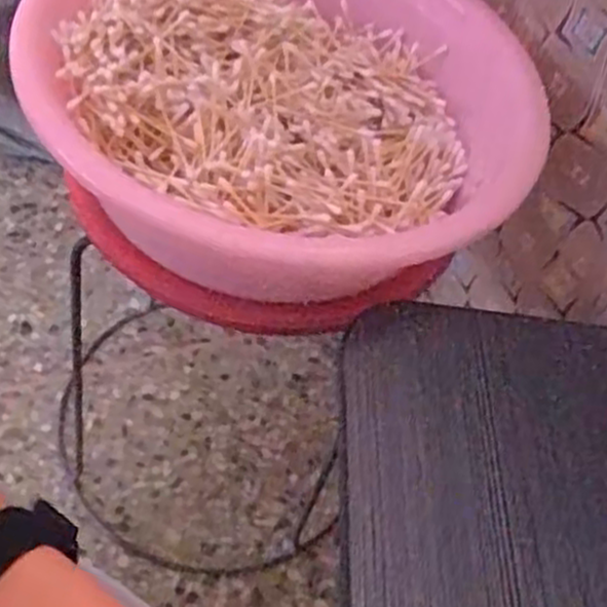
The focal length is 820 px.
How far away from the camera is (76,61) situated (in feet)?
1.649

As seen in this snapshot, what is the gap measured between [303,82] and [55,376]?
54.7 cm

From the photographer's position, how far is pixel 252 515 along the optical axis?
91.6 centimetres

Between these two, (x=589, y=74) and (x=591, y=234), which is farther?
(x=591, y=234)

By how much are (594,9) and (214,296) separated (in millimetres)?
316

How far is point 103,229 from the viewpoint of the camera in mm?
549

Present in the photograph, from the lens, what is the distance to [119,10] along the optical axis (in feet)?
1.705

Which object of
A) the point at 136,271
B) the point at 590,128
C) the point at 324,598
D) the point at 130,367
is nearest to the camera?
the point at 136,271

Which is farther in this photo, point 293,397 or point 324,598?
point 293,397

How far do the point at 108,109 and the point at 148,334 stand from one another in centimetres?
56.4

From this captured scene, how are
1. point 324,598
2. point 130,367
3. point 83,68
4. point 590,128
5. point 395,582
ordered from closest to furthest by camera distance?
point 395,582
point 83,68
point 590,128
point 324,598
point 130,367

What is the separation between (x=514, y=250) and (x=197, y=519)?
1.463 ft

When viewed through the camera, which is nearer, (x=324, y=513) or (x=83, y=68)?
(x=83, y=68)

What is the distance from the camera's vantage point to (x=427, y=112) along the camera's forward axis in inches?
23.66

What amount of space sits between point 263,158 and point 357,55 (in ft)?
0.542

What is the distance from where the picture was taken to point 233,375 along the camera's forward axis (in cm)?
101.6

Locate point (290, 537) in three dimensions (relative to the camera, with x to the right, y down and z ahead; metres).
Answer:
(-0.015, 0.257, 0.905)

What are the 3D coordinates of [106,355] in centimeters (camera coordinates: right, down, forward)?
(-24.1, 6.4, 100.2)

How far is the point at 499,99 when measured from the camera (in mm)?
605

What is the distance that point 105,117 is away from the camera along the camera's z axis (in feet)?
1.611

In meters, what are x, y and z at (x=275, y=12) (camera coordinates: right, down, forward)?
(-0.020, -0.205, 0.579)

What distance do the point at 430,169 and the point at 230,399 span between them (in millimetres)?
494

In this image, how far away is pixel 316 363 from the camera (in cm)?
104.4
